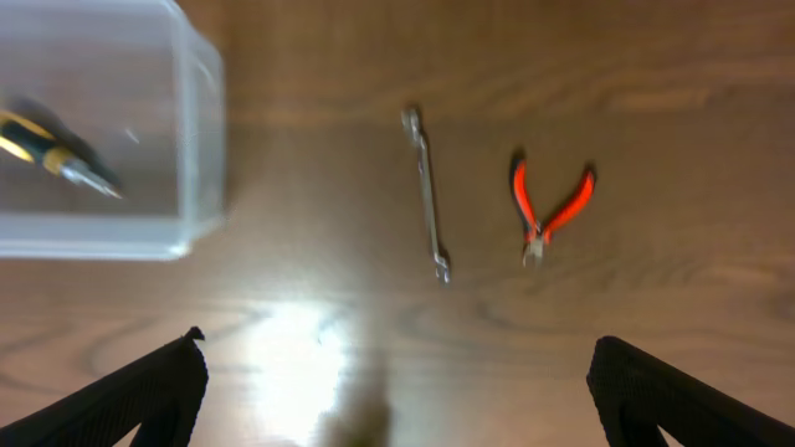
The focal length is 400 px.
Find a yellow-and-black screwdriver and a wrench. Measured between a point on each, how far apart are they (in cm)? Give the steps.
Yellow-and-black screwdriver: at (29, 142), depth ≈ 36.2 cm
Wrench: at (413, 123), depth ≈ 38.0 cm
Difference across the image ≈ 34.9 cm
Depth difference = 38.0 - 36.2 = 1.8 cm
Straight-line distance = √(difference across the image² + depth difference²) = √(34.9² + 1.8²) = 34.9 cm
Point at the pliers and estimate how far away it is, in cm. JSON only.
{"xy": [539, 231], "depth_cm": 39.5}
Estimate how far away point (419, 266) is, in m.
0.403
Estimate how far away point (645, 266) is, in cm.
40.9
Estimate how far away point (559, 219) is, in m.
0.390
